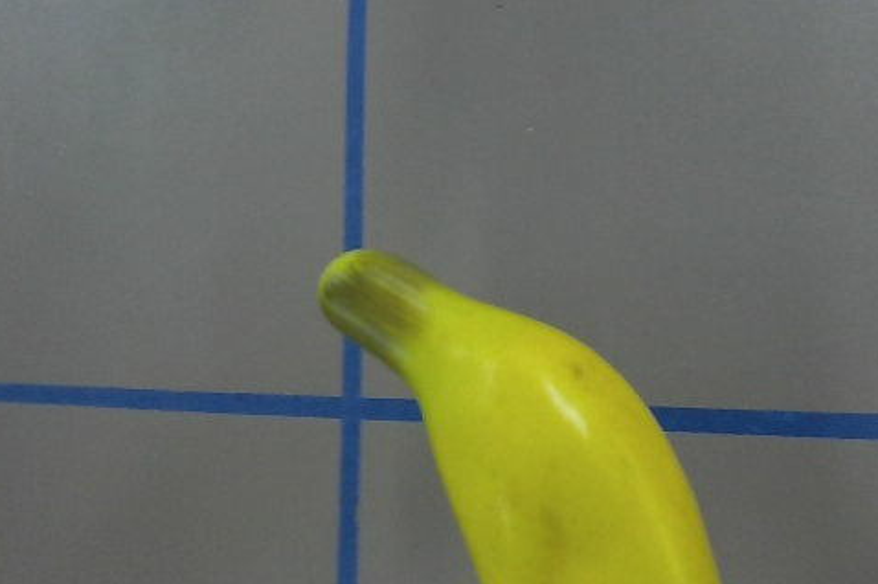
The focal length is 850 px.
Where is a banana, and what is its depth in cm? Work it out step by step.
Pixel: (570, 494)
Endpoints: (452, 503), (647, 408)
Apparent size = sqrt((647 - 452)^2 + (503 - 408)^2) = 217 px
Physical size: about 3.5 cm
Depth = focal length * physical size / apparent size = 850 * 3.5 / 217 = 13.7 cm
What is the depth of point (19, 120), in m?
0.514
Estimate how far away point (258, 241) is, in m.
0.442
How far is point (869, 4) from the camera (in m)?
0.359
